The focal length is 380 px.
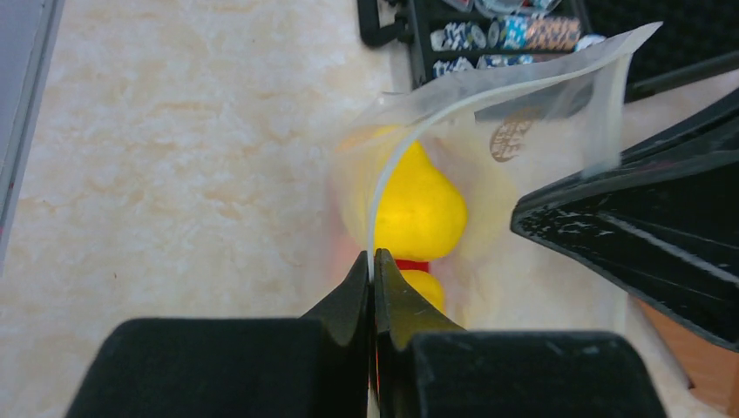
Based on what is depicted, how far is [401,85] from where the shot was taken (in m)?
0.465

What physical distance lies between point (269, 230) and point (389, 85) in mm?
227

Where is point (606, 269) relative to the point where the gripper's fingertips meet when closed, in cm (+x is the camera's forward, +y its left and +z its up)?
(-1.3, -8.4, -0.3)

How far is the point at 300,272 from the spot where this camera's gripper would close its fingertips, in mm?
259

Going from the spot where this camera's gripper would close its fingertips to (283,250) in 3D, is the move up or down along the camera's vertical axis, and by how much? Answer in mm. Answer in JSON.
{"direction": "down", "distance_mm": 24}

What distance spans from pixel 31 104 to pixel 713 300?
23.19 inches

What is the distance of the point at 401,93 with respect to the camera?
1.506ft

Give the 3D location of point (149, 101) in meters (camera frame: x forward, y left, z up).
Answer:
(0.427, 0.259, 0.123)

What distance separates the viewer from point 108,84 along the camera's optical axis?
427 millimetres

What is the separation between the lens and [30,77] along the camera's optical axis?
16.61 inches

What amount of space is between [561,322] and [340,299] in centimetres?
38.9

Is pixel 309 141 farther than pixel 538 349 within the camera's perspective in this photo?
Yes

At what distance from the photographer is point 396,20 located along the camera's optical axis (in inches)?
17.49

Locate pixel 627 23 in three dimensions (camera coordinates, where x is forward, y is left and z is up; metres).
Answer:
(0.445, -0.301, 0.222)

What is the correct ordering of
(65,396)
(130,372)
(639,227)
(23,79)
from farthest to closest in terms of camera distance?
(23,79) → (65,396) → (639,227) → (130,372)

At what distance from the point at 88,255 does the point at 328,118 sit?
28.8cm

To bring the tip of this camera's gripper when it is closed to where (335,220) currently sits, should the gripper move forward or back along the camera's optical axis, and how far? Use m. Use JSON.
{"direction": "forward", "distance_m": 0.261}

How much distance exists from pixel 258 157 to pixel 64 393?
285mm

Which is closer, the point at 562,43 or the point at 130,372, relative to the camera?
the point at 130,372

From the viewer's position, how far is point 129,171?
0.402 m

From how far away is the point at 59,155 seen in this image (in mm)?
400

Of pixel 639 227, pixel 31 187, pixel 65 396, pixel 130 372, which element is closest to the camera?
pixel 130 372

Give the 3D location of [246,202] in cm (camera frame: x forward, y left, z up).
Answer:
(40.5, 14.0, 0.7)

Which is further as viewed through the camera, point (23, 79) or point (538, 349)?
point (23, 79)

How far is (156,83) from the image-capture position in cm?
43.3

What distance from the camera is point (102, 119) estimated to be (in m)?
0.415
